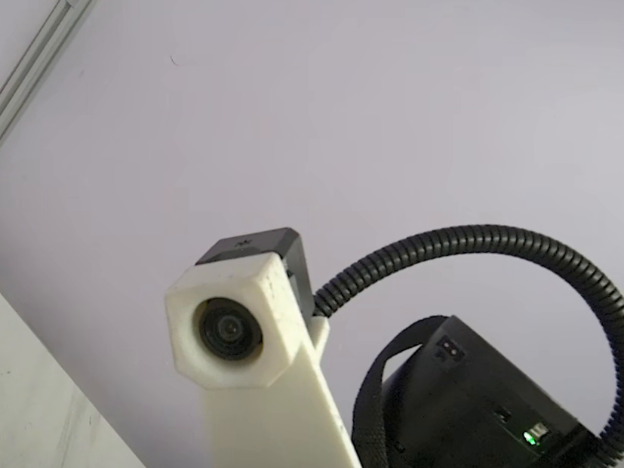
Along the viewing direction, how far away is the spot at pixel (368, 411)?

roughly 224 mm

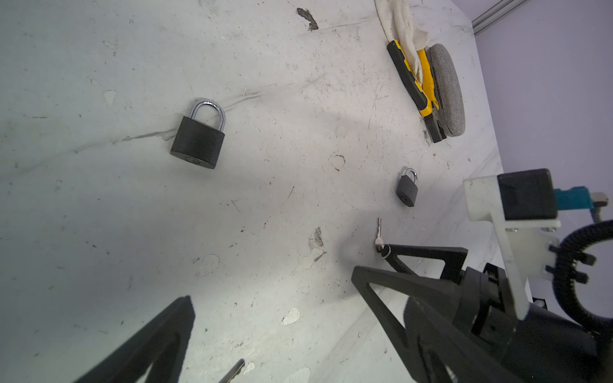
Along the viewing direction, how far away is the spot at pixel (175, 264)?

roughly 151 mm

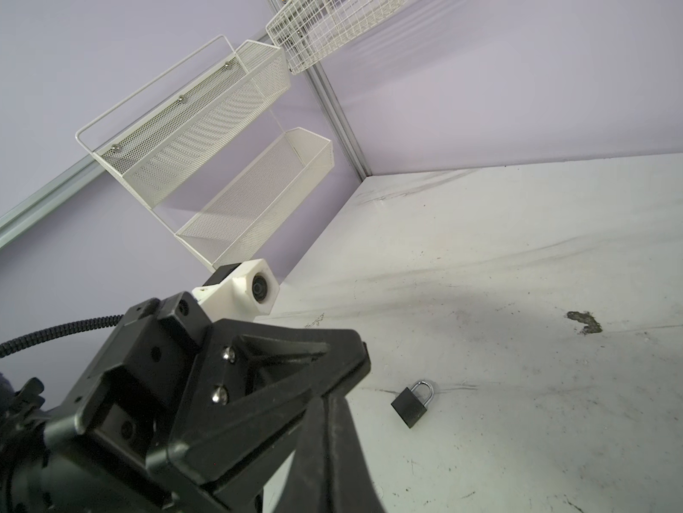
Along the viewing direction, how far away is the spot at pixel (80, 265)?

roughly 459 mm

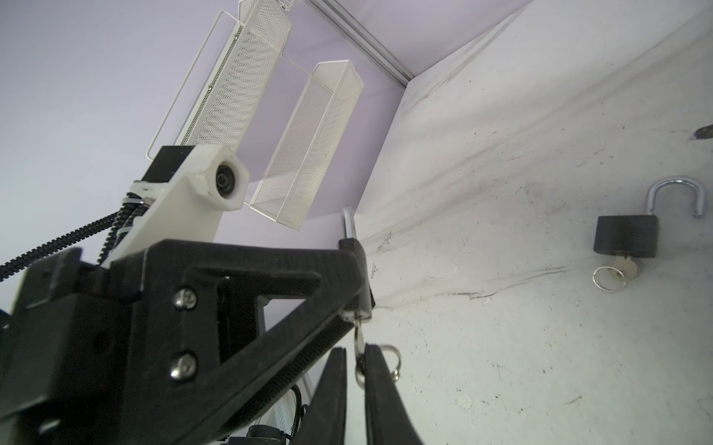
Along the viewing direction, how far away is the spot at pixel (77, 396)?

roughly 68 mm

